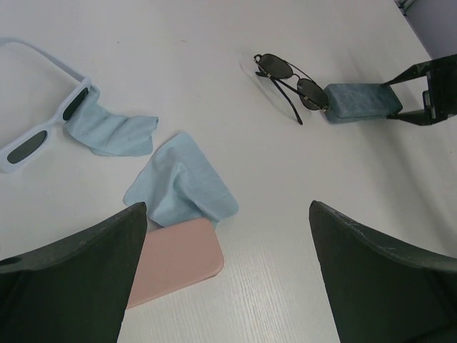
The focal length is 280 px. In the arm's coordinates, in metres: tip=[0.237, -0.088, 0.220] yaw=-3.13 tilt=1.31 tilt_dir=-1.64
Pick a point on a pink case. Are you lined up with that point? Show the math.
Pink case: at (181, 254)
Spot straight below the gripper: (179, 252)
Error right in the image ≈ 0.003 m
Error up in the image ≈ -0.002 m
Image right, in the arm's axes = (cos(yaw), sin(yaw)) = (cos(-3.13), sin(-3.13)) = (-1.000, -0.012)
Image up, in the arm's axes = (-sin(yaw), cos(yaw)) = (0.012, -1.000)
Move = error right × image right + error up × image up = 0.003 × (-1.000, -0.012) + (-0.002) × (0.012, -1.000) = (-0.003, 0.002) m
New position = tip + move = (0.237, -0.088) + (-0.003, 0.002) = (0.234, -0.086) m
Distance to move = √((-0.003)² + 0.002²) = 0.004 m
Lined up (within 0.02 m)? 0.004 < 0.02, so yes
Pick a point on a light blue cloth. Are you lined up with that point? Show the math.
Light blue cloth: at (111, 135)
Spot straight below the gripper: (179, 252)
Error right in the image ≈ -0.094 m
Error up in the image ≈ 0.145 m
Image right, in the arm's axes = (cos(yaw), sin(yaw)) = (cos(-3.13), sin(-3.13)) = (-1.000, -0.012)
Image up, in the arm's axes = (-sin(yaw), cos(yaw)) = (0.012, -1.000)
Move = error right × image right + error up × image up = -0.094 × (-1.000, -0.012) + 0.145 × (0.012, -1.000) = (0.096, -0.144) m
New position = tip + move = (0.237, -0.088) + (0.096, -0.144) = (0.333, -0.232) m
Distance to move = √(0.096² + (-0.144)²) = 0.173 m
Lined up (within 0.02 m)? 0.173 ≥ 0.02, so no
